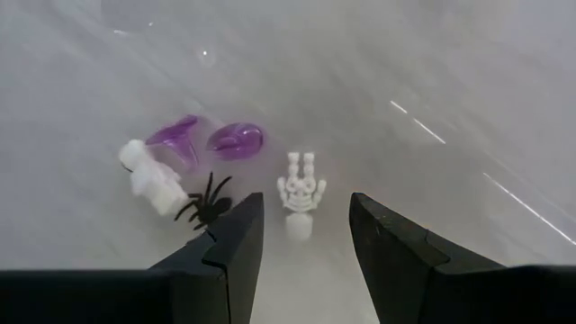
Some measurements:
How far apart are the jaw tips and the tiny black plastic spider?
A. 1.8 inches
B. 3.4 inches
C. 6.3 inches
D. 11.7 inches
A
